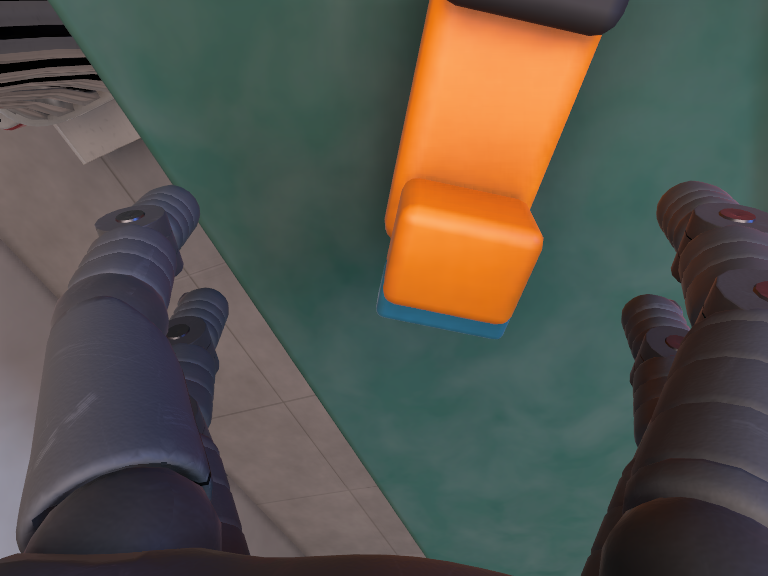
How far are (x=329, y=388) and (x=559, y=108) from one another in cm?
20.2

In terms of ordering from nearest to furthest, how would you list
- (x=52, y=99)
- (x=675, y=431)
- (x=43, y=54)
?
(x=675, y=431)
(x=43, y=54)
(x=52, y=99)

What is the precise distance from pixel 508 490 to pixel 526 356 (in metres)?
0.131

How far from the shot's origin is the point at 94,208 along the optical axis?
1127 millimetres

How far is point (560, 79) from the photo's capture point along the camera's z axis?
0.405 feet

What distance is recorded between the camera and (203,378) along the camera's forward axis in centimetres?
11.6

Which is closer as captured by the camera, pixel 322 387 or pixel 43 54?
pixel 322 387

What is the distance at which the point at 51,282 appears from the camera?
4.197 ft

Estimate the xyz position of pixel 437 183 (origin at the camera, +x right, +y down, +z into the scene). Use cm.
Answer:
(1.7, -3.3, 13.7)

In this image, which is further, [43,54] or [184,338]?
[43,54]

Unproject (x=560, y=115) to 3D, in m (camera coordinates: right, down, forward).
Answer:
(0.053, -0.052, 0.130)

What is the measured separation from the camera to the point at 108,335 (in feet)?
0.214

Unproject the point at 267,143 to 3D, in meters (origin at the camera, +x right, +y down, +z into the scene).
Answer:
(-0.050, -0.063, 0.186)

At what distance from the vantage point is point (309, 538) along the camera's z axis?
2.014m

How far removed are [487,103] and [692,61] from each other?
0.296ft

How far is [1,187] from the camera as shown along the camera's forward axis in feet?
3.660

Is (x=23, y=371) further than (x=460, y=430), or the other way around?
(x=23, y=371)

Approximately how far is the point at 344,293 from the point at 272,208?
57mm

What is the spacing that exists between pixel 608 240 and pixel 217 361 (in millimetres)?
174

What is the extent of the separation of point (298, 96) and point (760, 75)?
6.82 inches

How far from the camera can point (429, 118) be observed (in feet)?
0.435

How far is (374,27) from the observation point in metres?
0.159

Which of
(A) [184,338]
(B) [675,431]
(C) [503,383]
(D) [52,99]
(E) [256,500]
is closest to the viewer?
(B) [675,431]
